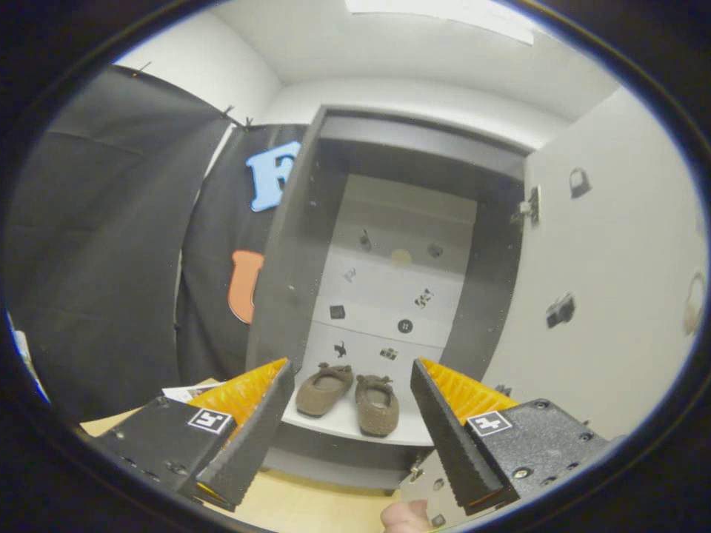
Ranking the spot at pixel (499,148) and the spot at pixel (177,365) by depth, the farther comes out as the spot at pixel (177,365).
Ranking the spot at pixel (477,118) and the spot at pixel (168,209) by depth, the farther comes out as the spot at pixel (477,118).
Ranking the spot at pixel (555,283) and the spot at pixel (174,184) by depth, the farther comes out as the spot at pixel (174,184).
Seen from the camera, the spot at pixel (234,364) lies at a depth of 875 mm.
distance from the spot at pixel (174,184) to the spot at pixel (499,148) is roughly 1138 mm
